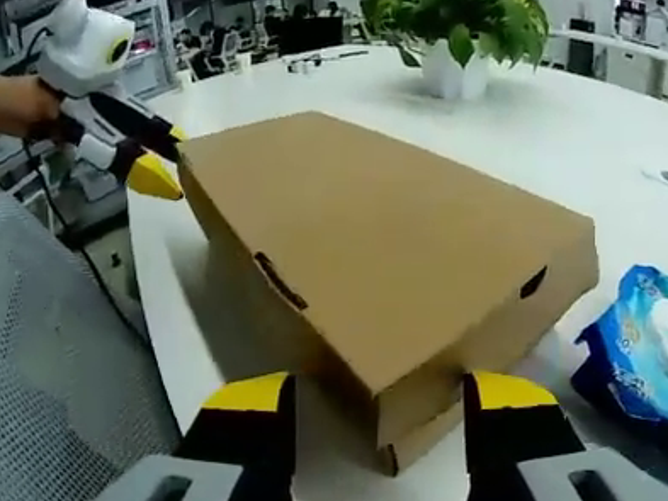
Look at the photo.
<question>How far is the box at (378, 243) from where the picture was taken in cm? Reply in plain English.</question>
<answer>From the look of it, the box at (378, 243) is 14.7 centimetres from the camera.</answer>
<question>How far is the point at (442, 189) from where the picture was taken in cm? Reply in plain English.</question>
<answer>From the look of it, the point at (442, 189) is 17.9 centimetres from the camera.</answer>
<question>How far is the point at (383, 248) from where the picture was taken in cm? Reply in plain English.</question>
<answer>From the look of it, the point at (383, 248) is 14.3 centimetres from the camera.</answer>
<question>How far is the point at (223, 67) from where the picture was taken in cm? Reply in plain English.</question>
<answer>From the look of it, the point at (223, 67) is 462.6 centimetres from the camera.</answer>
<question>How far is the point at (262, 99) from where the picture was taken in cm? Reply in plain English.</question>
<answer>From the look of it, the point at (262, 99) is 85.6 centimetres from the camera.</answer>
